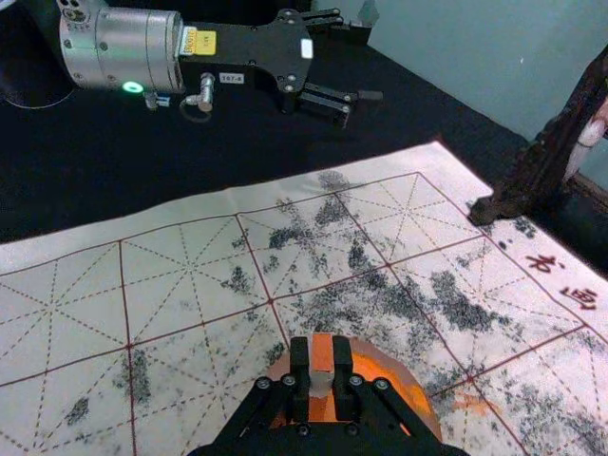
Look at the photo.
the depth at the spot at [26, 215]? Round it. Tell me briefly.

About 0.33 meters.

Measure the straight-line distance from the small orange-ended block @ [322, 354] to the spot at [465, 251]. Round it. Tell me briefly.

Close to 0.21 meters.

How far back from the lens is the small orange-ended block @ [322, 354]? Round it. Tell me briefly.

Around 0.14 meters.

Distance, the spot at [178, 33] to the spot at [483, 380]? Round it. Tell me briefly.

About 0.31 meters apart.

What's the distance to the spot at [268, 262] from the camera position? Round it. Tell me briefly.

0.30 meters, roughly.

